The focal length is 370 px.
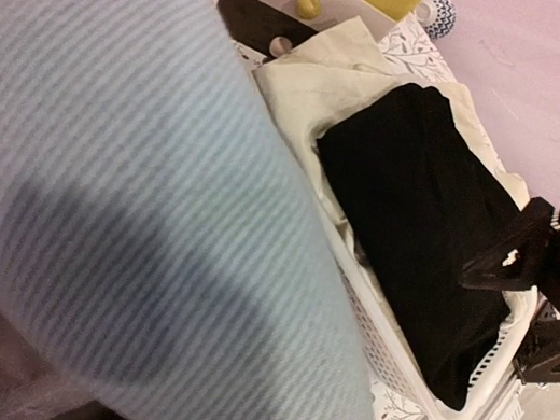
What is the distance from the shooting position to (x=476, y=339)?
328 mm

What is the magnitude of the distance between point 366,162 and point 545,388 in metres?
0.61

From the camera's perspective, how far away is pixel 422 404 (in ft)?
0.89

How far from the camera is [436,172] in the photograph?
0.32m

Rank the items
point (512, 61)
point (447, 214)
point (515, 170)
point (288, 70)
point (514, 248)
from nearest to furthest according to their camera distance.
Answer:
point (514, 248)
point (288, 70)
point (447, 214)
point (512, 61)
point (515, 170)

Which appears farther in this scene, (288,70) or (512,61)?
(512,61)

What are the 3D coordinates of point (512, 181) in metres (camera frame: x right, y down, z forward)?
(0.281, -0.035, 0.383)

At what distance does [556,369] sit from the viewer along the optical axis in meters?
0.13

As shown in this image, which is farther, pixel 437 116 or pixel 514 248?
pixel 437 116

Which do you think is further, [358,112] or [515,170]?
[515,170]

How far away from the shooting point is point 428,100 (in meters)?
0.33

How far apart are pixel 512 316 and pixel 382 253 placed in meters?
0.22

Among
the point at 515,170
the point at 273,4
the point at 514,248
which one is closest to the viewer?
the point at 514,248

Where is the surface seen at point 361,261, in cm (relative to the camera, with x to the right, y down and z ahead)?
(6.6, 4.2, 29.1)

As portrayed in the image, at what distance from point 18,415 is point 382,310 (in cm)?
30.8

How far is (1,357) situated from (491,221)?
0.48 m

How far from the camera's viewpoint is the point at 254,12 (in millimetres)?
398

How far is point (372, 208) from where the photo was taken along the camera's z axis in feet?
0.94

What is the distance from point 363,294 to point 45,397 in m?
0.27

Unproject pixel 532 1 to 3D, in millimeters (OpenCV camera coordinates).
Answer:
(501, -421, 531)

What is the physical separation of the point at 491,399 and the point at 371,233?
1.299 feet

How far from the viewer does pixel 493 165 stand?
1.282 ft

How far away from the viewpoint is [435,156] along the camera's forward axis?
12.87 inches
